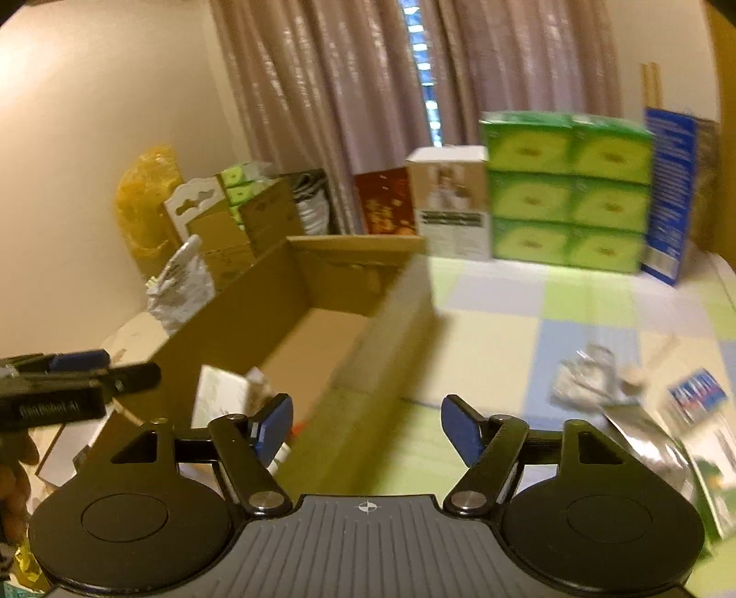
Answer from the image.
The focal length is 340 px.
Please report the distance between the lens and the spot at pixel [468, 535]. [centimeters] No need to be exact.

5 centimeters.

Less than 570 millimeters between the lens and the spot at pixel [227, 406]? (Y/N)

Y.

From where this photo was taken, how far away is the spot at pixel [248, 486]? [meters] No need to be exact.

0.06 meters.

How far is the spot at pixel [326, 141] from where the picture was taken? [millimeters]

1441 millimeters.

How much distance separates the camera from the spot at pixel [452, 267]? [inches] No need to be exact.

22 inches.

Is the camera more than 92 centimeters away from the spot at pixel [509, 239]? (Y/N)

N.

